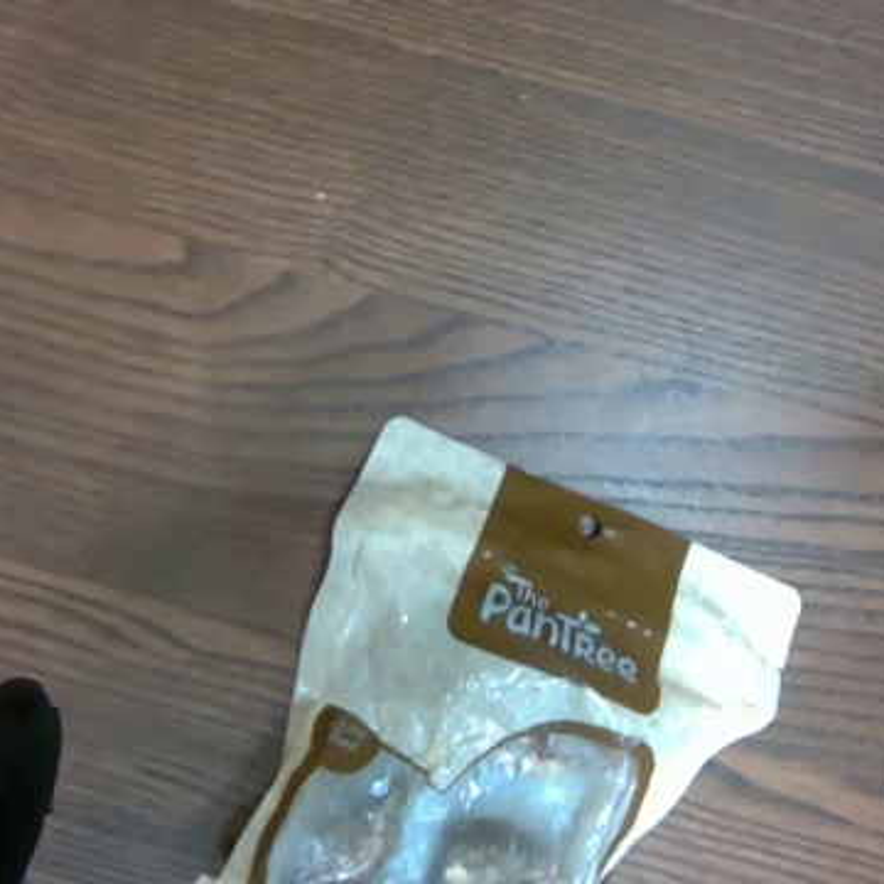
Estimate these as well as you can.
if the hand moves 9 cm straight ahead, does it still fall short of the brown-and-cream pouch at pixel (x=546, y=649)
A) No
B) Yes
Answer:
B
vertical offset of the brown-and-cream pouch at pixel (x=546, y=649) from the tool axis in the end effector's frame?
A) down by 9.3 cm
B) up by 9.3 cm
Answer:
A
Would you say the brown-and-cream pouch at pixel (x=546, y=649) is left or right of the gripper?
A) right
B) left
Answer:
A
